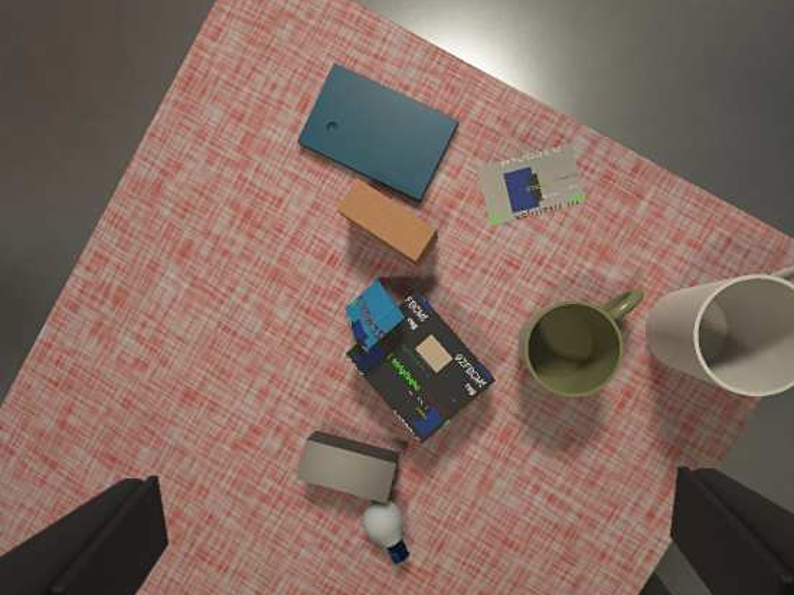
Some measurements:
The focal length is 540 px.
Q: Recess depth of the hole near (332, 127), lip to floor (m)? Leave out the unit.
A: 0.003
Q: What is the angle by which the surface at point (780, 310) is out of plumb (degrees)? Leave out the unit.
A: 3
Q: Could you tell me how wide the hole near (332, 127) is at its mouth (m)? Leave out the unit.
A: 0.010
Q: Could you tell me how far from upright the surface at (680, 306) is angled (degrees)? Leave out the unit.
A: 4
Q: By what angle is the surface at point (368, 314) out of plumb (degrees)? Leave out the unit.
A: 25
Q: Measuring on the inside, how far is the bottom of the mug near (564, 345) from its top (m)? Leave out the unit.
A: 0.066
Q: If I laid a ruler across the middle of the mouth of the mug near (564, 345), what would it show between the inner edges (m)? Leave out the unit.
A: 0.069
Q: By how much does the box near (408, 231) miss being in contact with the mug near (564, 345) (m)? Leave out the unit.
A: 0.103
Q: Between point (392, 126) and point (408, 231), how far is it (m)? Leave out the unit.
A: 0.111
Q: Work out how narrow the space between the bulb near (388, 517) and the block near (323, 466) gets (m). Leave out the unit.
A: 0.005
